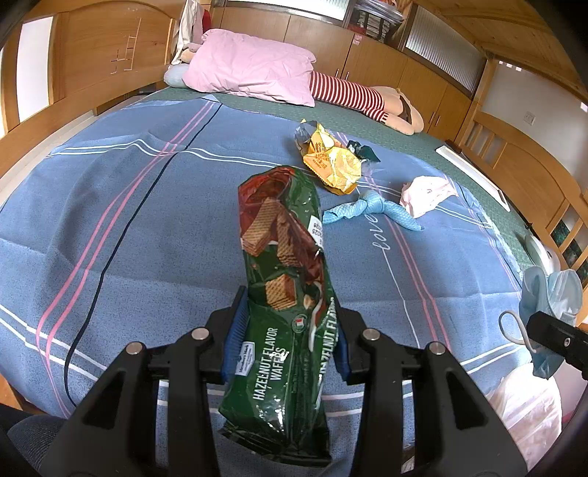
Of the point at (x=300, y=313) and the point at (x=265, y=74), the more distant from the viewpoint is the point at (x=265, y=74).
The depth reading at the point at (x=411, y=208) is 0.302 m.
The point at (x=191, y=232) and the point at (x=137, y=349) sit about 0.156 m from each other.
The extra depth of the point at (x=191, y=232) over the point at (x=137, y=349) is 0.145 m.
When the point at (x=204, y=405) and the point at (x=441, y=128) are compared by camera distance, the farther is the point at (x=441, y=128).
